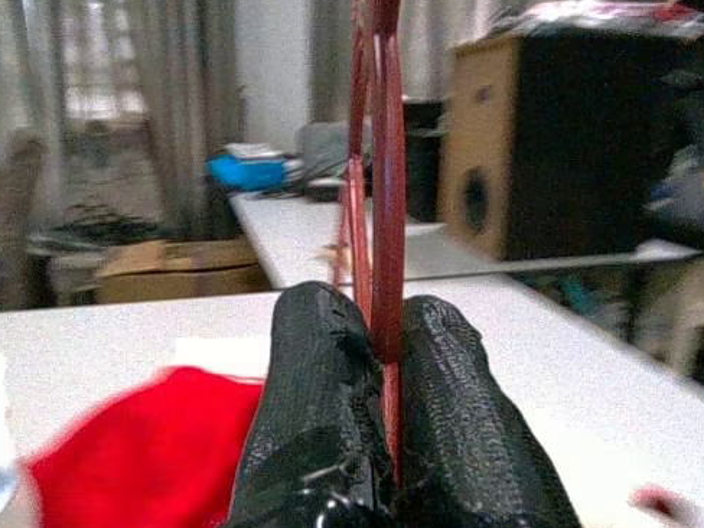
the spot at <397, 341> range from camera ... 0.084 metres
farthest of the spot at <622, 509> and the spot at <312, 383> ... the spot at <622, 509>
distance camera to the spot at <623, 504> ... 0.284 metres
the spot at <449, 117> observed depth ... 1.026 metres
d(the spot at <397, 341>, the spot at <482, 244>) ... 0.862 metres
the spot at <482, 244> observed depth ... 0.923 metres
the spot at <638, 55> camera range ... 0.853 metres
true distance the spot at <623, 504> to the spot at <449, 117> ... 0.829 metres
